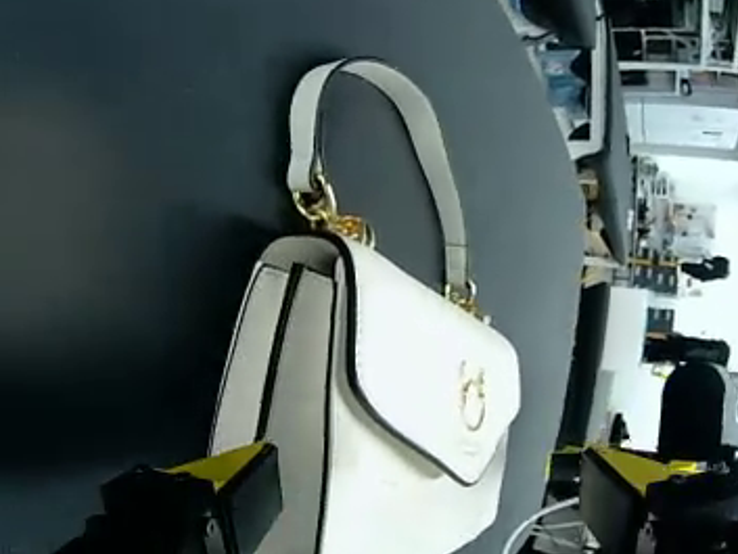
The bag at (387, 429) lies at roughly one hundred forty-six millimetres from the camera.
As for the spot at (243, 162) and the spot at (680, 132), the farther away is the spot at (680, 132).
Going straight from the spot at (709, 88) to the bag at (387, 429) covers four thousand seven hundred fifty millimetres.
Going straight from the spot at (521, 182) to the spot at (266, 49) covers three hundred forty-seven millimetres.
